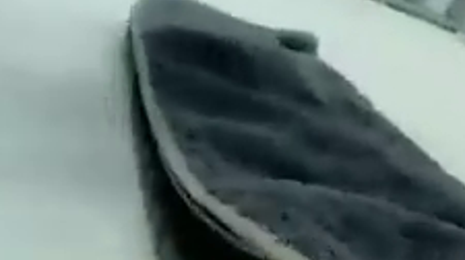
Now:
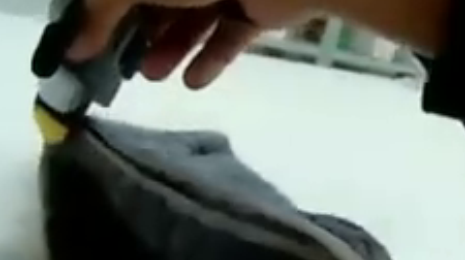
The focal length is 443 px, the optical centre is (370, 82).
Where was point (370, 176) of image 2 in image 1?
[432, 107]
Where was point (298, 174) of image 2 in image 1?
[368, 89]
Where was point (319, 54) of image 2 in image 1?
out of view
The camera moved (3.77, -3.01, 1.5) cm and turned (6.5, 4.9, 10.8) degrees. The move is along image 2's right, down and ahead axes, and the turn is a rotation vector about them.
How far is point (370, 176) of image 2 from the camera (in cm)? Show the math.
In image 1: (432, 107)
Lens distortion: small
Corrected for the turn = (432, 107) rotated by (-6.5, -4.9, -10.8) degrees = (403, 149)
Shift in x = 403 - 370 = 33 px
Pixels from centre = 403 - 370 = 33 px
Depth = (focal length * move right - pixels from centre * move ahead) / shift = (443 * 3.77 - 33 * 1.5) / 33 = (1670.11 - 49.5) / 33 = 1620.61 / 33 = 49.1 cm
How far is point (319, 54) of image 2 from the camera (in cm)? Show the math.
In image 1: out of view, so can't triangulate
Depth by eye: about 277.2 cm
